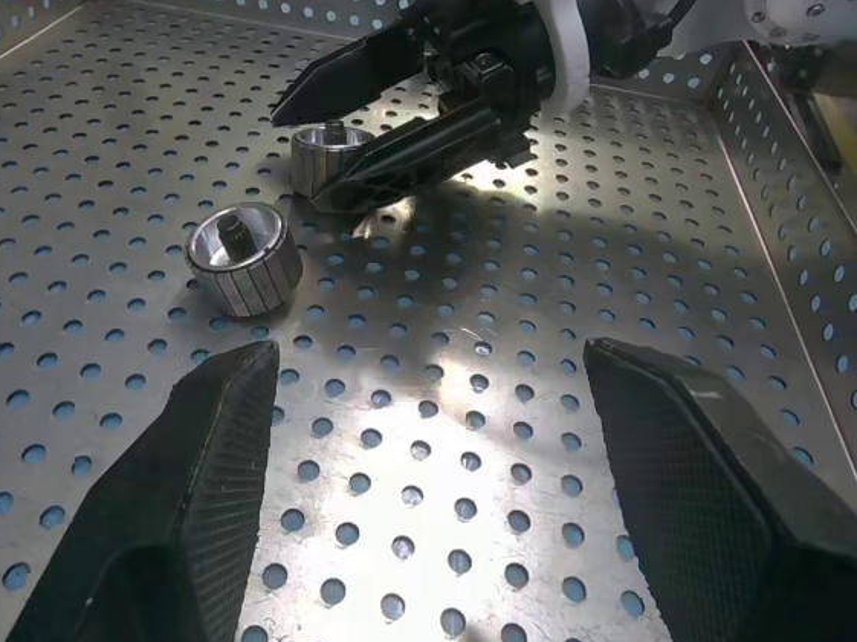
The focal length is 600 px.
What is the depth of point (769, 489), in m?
0.061
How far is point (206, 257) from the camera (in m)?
0.199
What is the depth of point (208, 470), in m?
0.068
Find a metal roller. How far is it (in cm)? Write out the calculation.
Pixel: (243, 257)
Endpoints: (201, 282), (291, 237)
Size in pixels = √((291 − 201)² + (282 − 237)²) = 101 px
Actual size ≈ 3.2 cm
Distance from the camera = focal length × actual size / size in pixels = 600 × 3.2 / 101 = 19.0 cm
